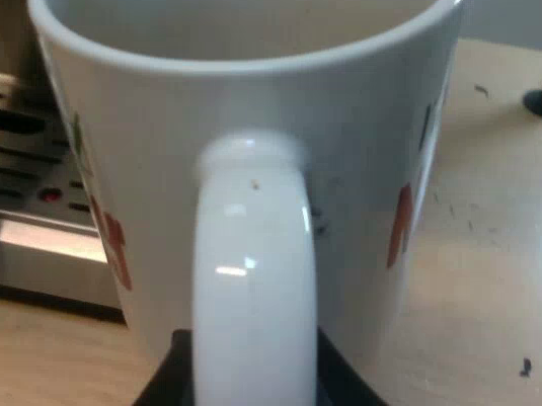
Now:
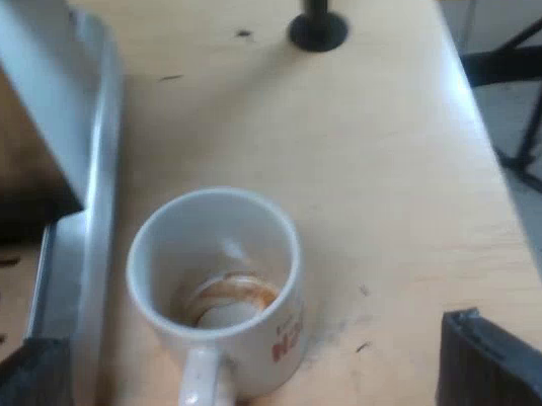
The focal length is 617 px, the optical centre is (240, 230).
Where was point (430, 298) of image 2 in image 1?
out of view
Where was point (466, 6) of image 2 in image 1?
out of view
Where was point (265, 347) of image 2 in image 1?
out of view
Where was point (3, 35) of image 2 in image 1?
out of view
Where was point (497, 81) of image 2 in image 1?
out of view
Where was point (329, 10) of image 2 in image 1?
out of view
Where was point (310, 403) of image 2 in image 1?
out of view
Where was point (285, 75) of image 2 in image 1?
[518, 130]
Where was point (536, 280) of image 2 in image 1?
out of view
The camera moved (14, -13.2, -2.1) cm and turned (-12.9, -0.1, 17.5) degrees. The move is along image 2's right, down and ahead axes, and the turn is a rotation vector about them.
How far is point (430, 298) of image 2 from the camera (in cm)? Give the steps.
In image 1: out of view, so can't triangulate
Depth ≈ 37.1 cm
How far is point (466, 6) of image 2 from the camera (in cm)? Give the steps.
In image 1: out of view, so can't triangulate
Depth ≈ 127.6 cm
